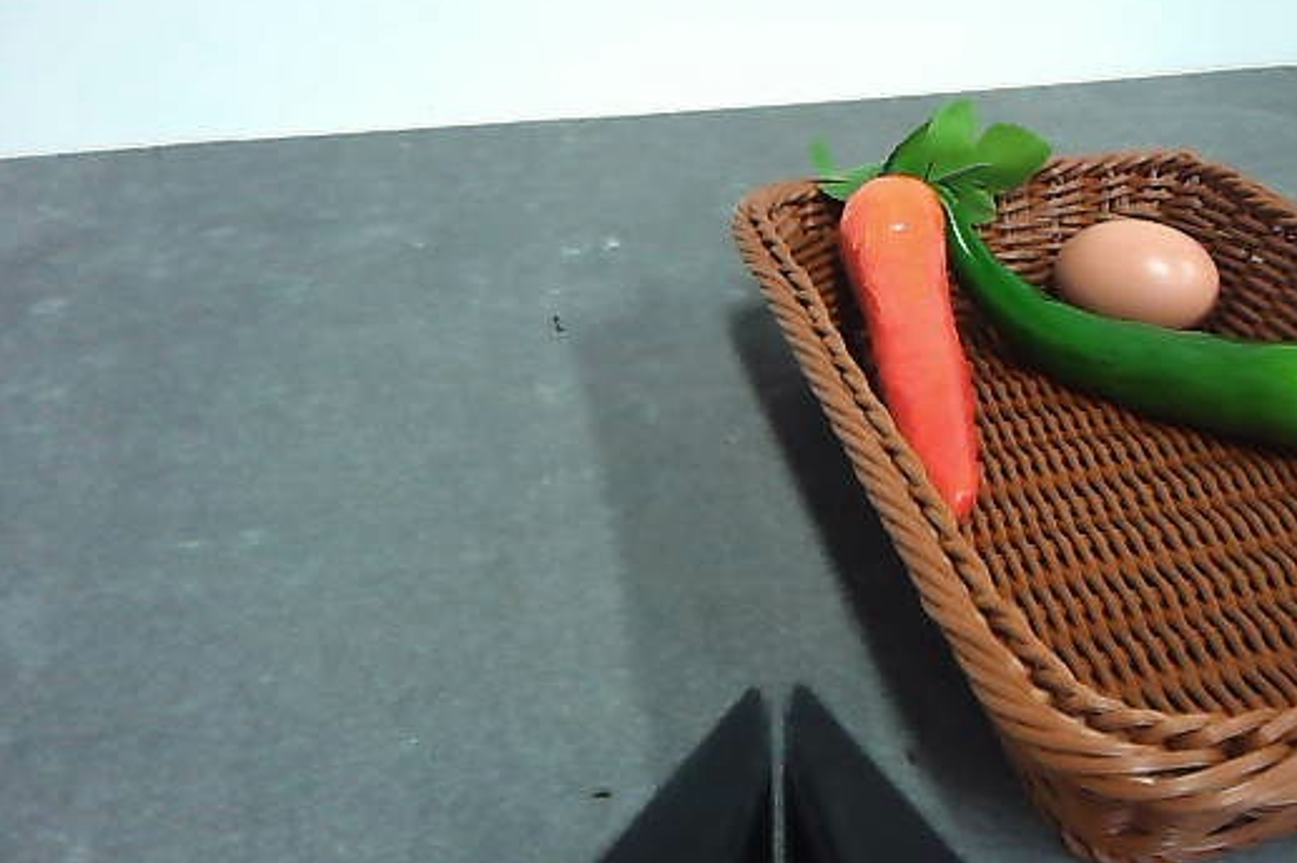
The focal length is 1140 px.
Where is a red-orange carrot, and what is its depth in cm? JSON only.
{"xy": [914, 332], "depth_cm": 36.6}
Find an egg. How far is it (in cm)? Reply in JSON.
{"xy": [1137, 269], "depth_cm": 41.7}
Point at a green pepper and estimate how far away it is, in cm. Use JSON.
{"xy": [1162, 365], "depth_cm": 37.2}
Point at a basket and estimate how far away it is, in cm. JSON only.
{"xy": [1263, 595], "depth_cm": 31.5}
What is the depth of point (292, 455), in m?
0.401
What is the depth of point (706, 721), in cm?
29.2
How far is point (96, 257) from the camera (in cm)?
55.5
